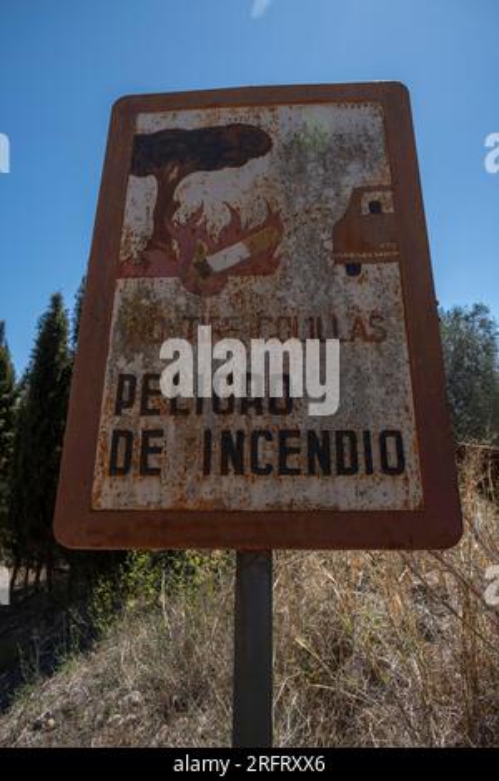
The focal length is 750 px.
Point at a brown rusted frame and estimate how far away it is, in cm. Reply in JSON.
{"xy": [285, 520], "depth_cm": 142.8}
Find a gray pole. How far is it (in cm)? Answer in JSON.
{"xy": [253, 652], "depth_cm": 139.5}
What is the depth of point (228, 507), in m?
1.44
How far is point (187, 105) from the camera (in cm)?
179.9
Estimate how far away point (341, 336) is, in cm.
155.0
